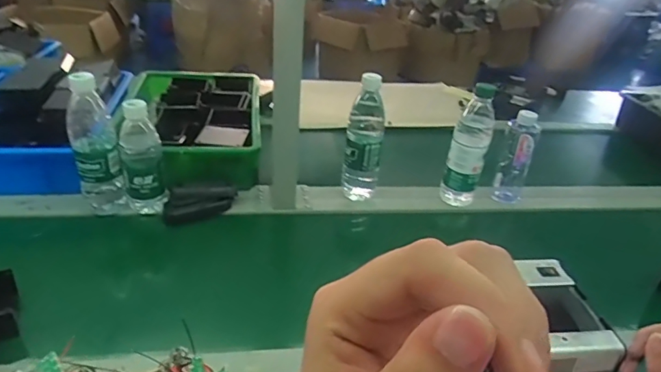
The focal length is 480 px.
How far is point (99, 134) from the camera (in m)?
0.718
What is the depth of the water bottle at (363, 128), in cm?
85.3
